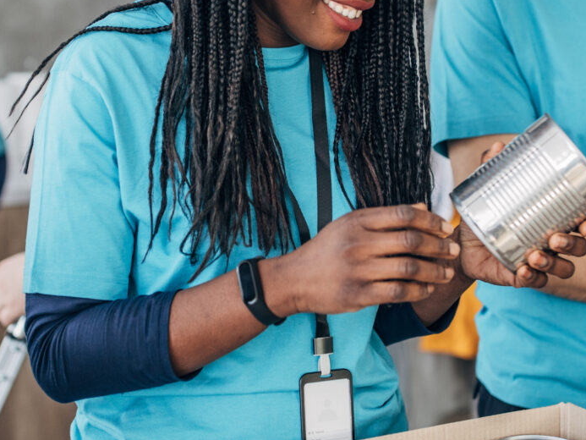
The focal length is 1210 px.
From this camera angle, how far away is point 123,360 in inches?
40.6

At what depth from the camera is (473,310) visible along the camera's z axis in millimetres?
3033

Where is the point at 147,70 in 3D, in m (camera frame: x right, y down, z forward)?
(-0.14, -0.14, 1.12)

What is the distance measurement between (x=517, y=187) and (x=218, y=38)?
1.03 ft

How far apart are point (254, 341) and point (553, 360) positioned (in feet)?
1.64

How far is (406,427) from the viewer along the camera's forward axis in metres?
1.32

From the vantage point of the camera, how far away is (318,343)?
1122mm

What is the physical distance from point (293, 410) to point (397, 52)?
392 millimetres

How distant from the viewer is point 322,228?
1.14m

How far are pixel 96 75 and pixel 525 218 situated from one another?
400 millimetres

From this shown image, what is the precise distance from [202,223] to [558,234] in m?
0.32

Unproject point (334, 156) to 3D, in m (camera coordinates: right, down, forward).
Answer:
(0.04, -0.06, 1.20)

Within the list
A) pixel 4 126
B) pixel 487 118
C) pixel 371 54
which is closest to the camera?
pixel 371 54

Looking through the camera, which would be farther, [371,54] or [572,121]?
[572,121]

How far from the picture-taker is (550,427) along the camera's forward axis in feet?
3.94

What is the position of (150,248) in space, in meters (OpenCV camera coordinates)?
(-0.13, 0.03, 1.11)

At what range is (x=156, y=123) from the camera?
1104mm

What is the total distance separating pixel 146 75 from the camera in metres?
1.12

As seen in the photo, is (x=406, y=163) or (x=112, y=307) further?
(x=406, y=163)

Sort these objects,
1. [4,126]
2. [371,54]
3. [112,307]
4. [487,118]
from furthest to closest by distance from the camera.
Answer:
[4,126] > [487,118] > [371,54] > [112,307]

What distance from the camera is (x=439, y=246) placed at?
1033mm

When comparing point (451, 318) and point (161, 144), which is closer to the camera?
point (161, 144)

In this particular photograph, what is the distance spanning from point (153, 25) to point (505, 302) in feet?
2.09
